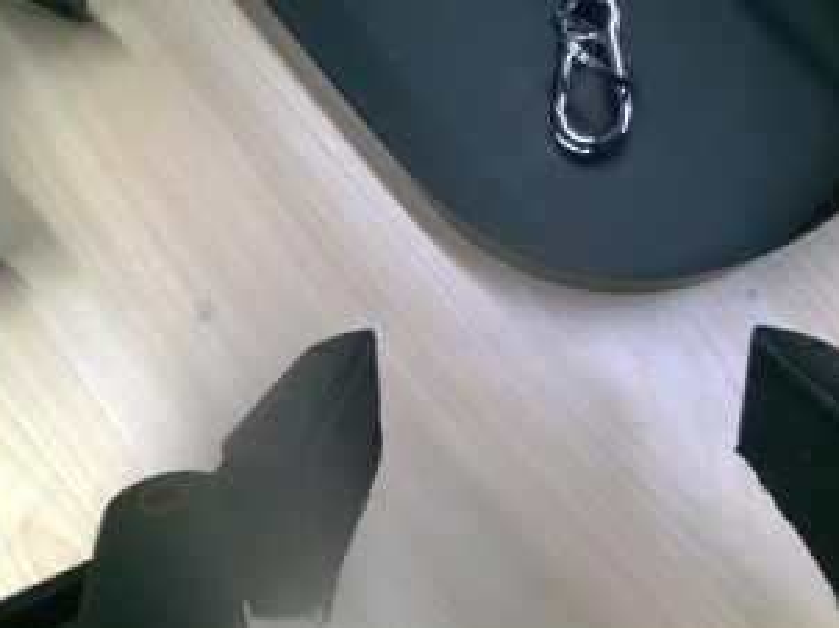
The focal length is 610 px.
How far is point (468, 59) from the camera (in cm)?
18.2
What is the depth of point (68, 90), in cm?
19.1
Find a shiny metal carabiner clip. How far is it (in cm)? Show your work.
Pixel: (590, 43)
Edges: (554, 79), (629, 79)
Apparent size = 629 - 554 = 75 px
Physical size ~ 2.2 cm
Depth = focal length * physical size / apparent size = 610 * 2.2 / 75 = 17.9 cm
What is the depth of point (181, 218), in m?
0.186
